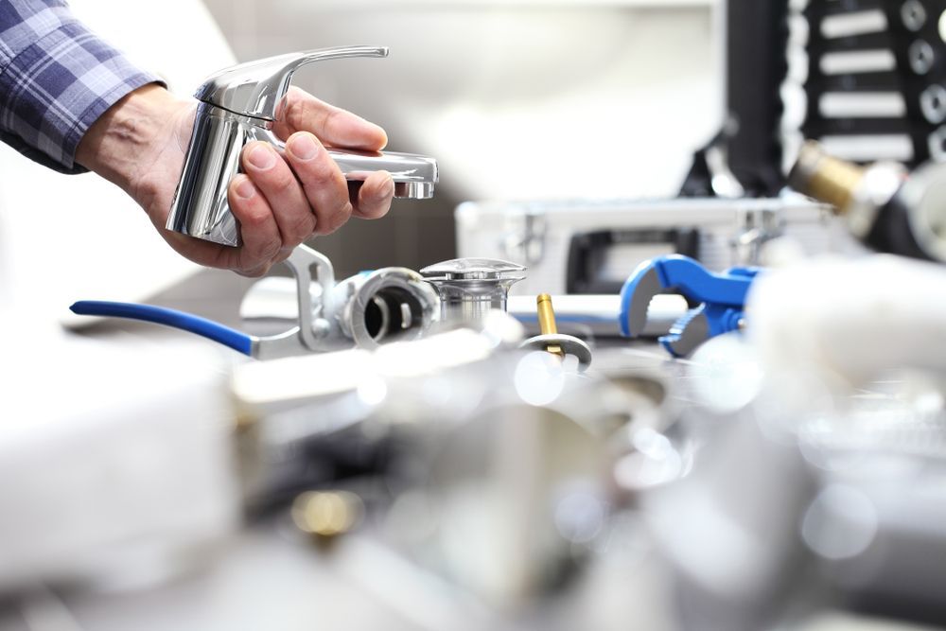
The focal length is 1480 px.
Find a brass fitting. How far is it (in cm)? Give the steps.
Location: (548, 321)
Edge pixels: (540, 293), (557, 355)
Apparent size = √((557 - 540)² + (355 - 293)²) = 64 px
True size ≈ 4.3 cm
Depth = focal length · true size / apparent size = 1480 · 4.3 / 64 = 99.4 cm
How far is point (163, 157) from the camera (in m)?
1.269
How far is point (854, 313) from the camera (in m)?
0.647
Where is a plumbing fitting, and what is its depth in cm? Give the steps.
Location: (472, 287)
Edge pixels: (437, 292), (524, 277)
Apparent size = √((524 - 437)² + (292 - 277)²) = 88 px
True size ≈ 5.5 cm
Depth = focal length · true size / apparent size = 1480 · 5.5 / 88 = 92.5 cm
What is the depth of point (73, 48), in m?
1.228
